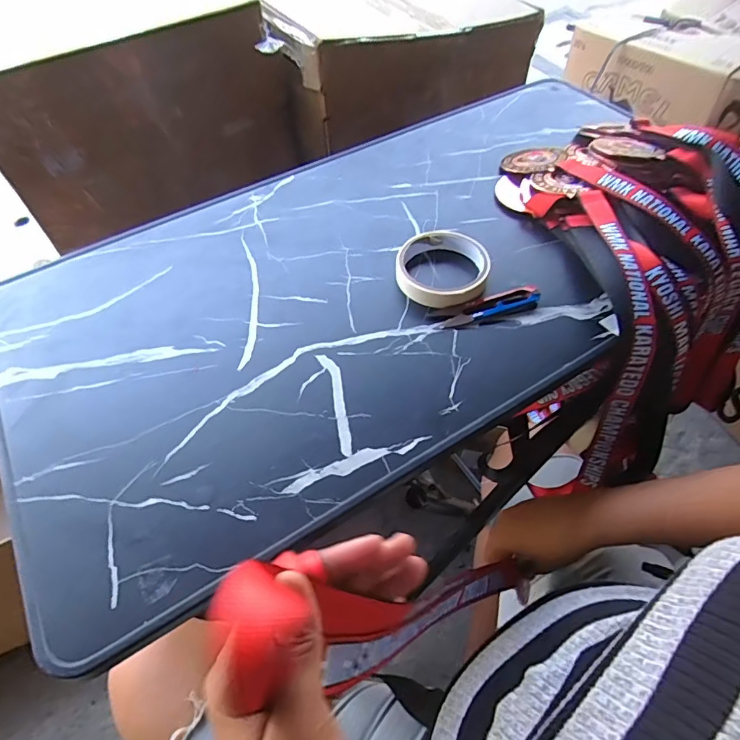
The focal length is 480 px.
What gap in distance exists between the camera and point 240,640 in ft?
0.50

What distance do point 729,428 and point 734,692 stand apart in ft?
3.80

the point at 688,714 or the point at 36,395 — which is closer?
the point at 688,714

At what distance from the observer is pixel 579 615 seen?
358 millimetres

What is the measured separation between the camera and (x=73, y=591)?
314mm

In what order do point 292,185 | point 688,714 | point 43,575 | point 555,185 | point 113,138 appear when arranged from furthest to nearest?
point 113,138 → point 292,185 → point 555,185 → point 43,575 → point 688,714

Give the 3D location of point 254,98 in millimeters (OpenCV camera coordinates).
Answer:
(-168, -393, 702)

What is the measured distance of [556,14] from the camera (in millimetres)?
1846

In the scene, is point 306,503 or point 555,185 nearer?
point 306,503

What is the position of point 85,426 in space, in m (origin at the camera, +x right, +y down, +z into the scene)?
(-0.228, 0.045, 0.390)

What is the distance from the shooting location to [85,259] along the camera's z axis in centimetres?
50.5

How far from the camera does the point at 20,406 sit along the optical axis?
399 millimetres

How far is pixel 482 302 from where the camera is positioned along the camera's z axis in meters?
0.44

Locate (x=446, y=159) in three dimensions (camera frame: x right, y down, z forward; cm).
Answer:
(9.3, -25.7, 59.4)

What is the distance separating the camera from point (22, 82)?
0.56 metres

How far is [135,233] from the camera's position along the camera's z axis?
536mm

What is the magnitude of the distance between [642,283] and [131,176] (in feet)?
2.16

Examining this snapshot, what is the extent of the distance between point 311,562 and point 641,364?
0.35 metres

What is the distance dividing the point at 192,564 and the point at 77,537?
85 millimetres

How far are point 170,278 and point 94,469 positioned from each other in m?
0.20

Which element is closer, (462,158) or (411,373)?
(411,373)

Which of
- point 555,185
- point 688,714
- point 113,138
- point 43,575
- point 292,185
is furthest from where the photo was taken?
point 113,138

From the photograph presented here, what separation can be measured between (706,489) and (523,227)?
11.71 inches
